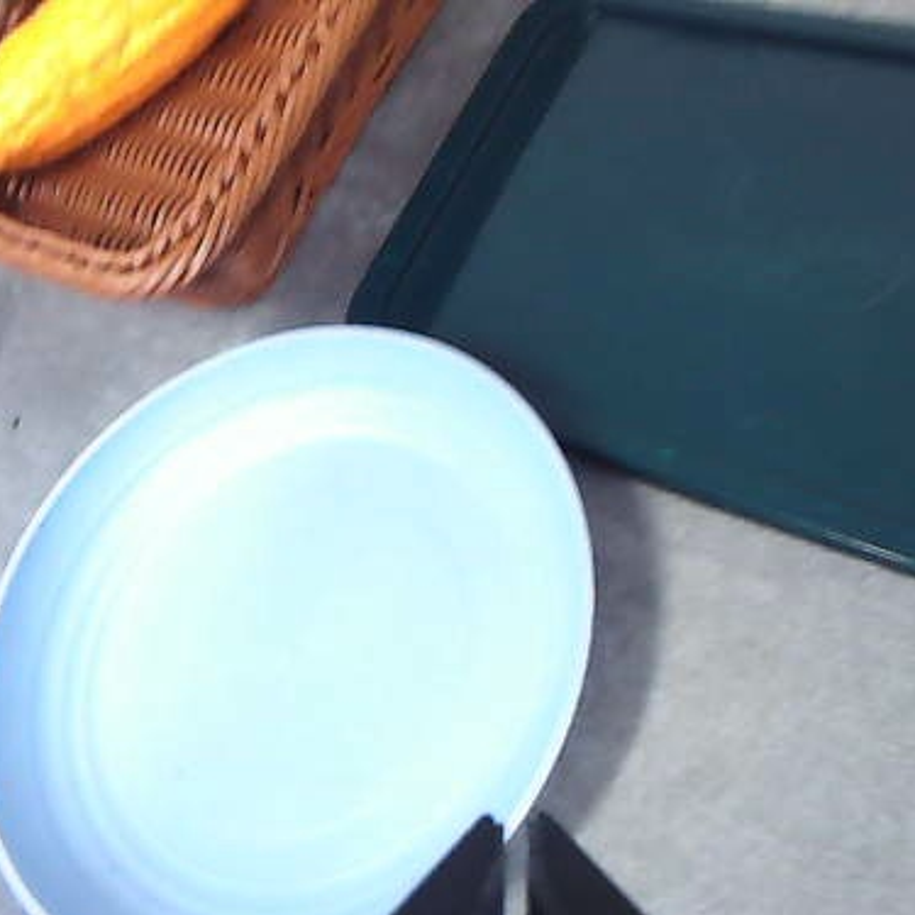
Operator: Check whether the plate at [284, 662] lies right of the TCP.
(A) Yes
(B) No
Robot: B
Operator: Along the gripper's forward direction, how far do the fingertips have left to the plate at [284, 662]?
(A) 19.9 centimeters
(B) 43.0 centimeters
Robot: A
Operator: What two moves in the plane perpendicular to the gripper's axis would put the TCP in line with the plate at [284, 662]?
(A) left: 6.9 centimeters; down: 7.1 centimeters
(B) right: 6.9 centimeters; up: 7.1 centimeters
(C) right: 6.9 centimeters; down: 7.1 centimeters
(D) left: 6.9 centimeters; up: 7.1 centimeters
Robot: A
